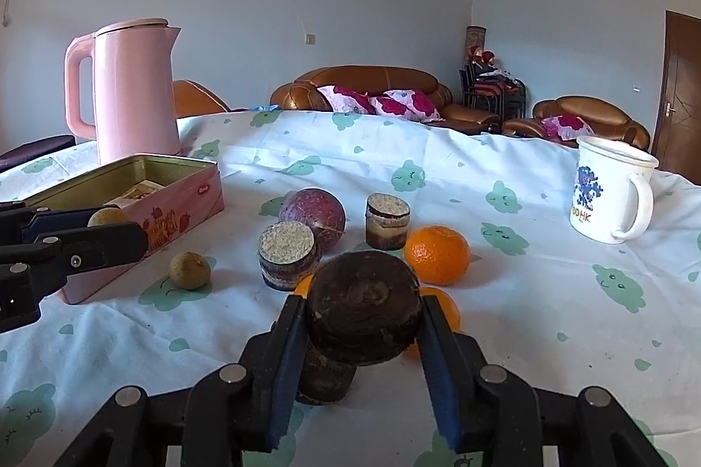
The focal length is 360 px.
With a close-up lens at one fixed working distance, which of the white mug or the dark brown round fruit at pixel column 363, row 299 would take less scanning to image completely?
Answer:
the dark brown round fruit
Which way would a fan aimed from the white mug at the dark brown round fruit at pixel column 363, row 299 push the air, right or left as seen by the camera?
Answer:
left
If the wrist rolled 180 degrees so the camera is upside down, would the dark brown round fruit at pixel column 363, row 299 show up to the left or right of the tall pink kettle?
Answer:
left
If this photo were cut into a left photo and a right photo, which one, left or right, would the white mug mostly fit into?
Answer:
right
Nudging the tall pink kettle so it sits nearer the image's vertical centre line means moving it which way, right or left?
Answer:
right
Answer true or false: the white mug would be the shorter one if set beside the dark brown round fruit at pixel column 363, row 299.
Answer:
false
